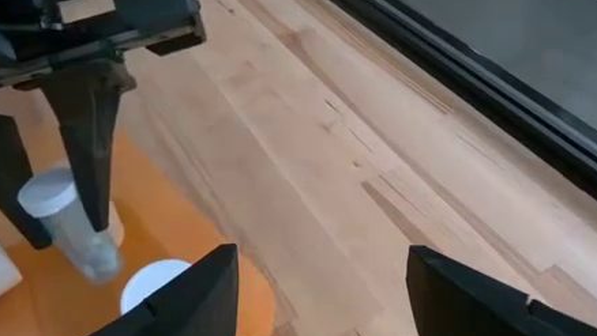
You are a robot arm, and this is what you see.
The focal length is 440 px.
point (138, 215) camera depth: 28.9 cm.
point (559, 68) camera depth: 216.7 cm.
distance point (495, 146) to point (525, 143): 2.4 cm.
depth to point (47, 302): 24.8 cm.
